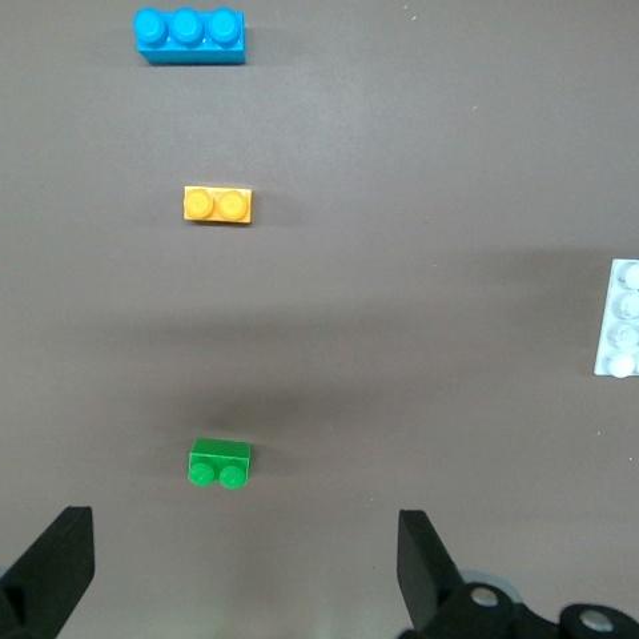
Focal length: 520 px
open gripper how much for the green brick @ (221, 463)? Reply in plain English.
The green brick @ (221, 463): about 0.062m.

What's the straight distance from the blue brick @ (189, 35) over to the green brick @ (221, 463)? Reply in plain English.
Best guess: 0.405m.

